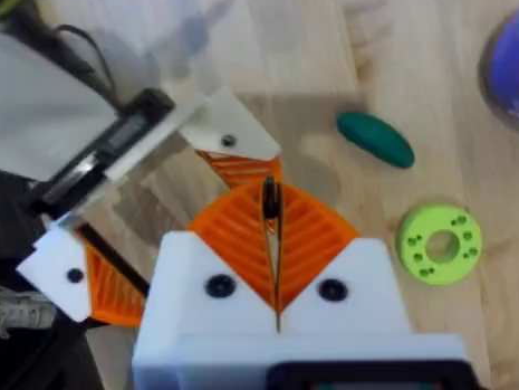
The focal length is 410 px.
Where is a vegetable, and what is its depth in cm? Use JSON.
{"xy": [374, 139], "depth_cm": 40.2}
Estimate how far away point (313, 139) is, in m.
0.430
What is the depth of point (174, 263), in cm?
14.8
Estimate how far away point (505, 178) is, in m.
0.446
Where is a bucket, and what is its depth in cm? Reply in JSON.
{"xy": [517, 66], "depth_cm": 35.0}
